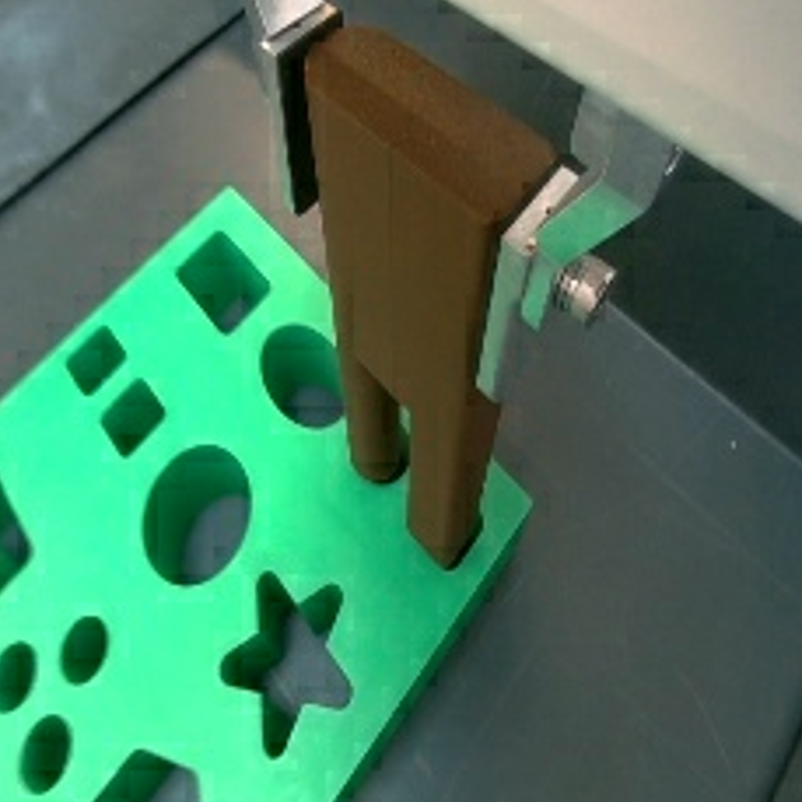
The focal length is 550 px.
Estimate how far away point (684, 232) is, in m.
0.29
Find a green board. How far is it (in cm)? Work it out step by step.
Position in the image: (85, 660)
Opposite edges: (6, 400), (358, 772)
Size in the image = sqrt((358 - 6)^2 + (772 - 400)^2) = 512 px
True size: about 23.4 cm
Depth = focal length * true size / size in the image = 550 * 23.4 / 512 = 25.1 cm
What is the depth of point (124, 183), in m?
0.42
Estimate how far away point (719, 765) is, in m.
0.25
